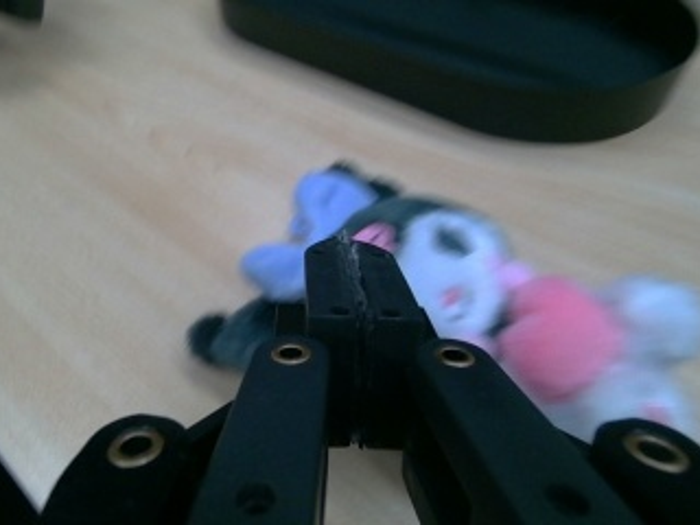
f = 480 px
* **the blurred plush toy at x=467, y=281 range from camera:** 10.7 centimeters
* **Euclidean distance pixel x=639, y=270 to the blurred plush toy at x=467, y=281:** 11.4 centimeters
* **pixel x=143, y=193 range from camera:** 21.2 centimeters
* **farther-by pixel x=620, y=92 vs pixel x=639, y=270:** 2.8 centimeters
* **Distance (pixel x=585, y=307, pixel x=364, y=119):** 16.4 centimeters
